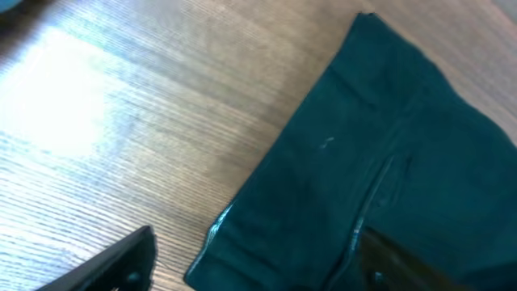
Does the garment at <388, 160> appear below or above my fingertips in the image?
above
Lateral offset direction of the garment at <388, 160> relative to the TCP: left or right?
right
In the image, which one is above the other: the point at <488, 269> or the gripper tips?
the gripper tips
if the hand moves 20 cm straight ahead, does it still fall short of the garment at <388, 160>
no
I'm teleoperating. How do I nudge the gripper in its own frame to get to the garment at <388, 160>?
right by 11.5 cm, then down by 4.0 cm, then forward by 13.0 cm
